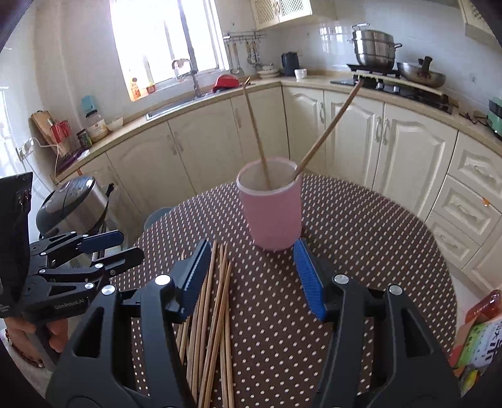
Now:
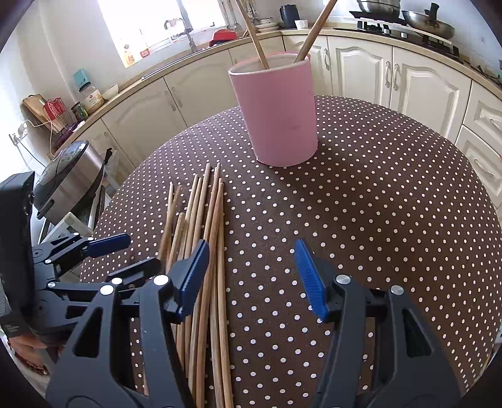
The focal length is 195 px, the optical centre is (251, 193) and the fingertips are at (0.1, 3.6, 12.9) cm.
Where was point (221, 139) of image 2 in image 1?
[225, 216]
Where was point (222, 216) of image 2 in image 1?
[228, 289]
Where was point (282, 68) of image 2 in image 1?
[278, 192]
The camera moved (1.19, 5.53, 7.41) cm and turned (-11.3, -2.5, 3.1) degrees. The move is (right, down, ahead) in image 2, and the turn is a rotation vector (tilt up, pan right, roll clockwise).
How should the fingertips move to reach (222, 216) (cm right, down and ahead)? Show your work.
Match in image 1: (228, 289)
Lens distortion: too large to triangulate
Estimated depth ≈ 18.6 cm
Right of the camera = (x − centre x) × depth / focal length = (222 − 251) × 18.6 / 195 = -2.8 cm
Down from the camera = (y − centre y) × depth / focal length = (216 − 193) × 18.6 / 195 = 2.2 cm
Offset = (right, down, depth) − fingertips = (-2.8, 2.2, 18.6) − (0.1, 3.6, 12.9) = (-2.9, -1.4, 5.7) cm
Is that point where the fingertips would close? no
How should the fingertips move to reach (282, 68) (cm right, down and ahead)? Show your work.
Match in image 1: (278, 192)
Lens distortion: too large to triangulate
Estimated depth ≈ 12.9 cm
Right of the camera ≈ 2.4 cm
Down from the camera ≈ -9.9 cm
Offset = (right, down, depth) − fingertips = (2.4, -9.9, 12.9) − (0.1, 3.6, 12.9) = (2.3, -13.5, 0.0) cm
Is that point where the fingertips would close? no
